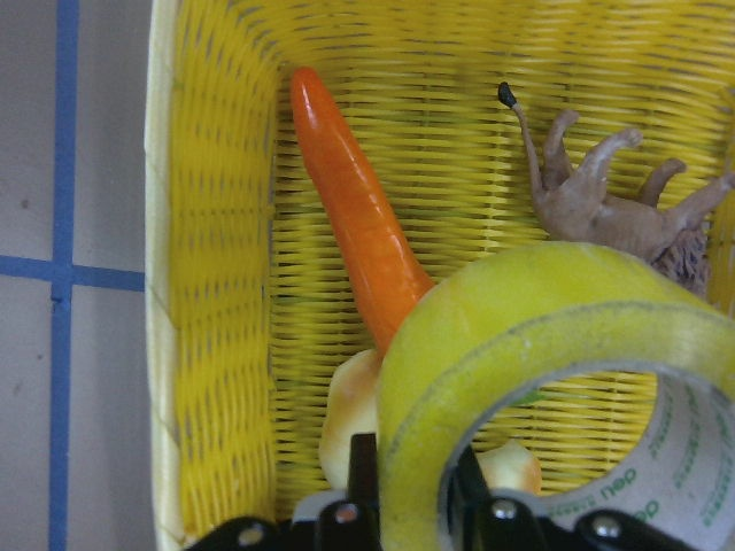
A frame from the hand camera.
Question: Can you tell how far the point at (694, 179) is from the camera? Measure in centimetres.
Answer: That's 25 cm.

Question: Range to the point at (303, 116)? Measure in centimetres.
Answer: 23 cm from the camera.

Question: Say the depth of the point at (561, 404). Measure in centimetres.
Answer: Close to 27 cm.

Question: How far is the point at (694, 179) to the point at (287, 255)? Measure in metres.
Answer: Around 0.20 m.

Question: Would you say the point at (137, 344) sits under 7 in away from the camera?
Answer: no

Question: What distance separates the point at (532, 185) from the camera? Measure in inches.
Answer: Depth: 10 in.

